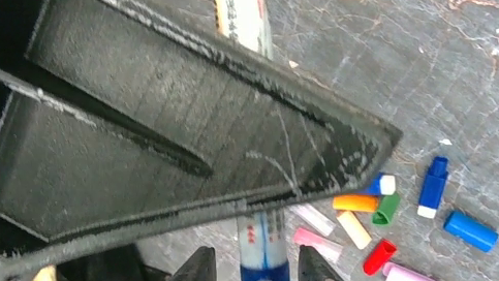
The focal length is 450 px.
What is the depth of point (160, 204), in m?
0.095
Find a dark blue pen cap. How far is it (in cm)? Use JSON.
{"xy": [460, 223], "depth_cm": 28.5}
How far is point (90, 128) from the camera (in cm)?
9.2
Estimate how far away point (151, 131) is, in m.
0.090
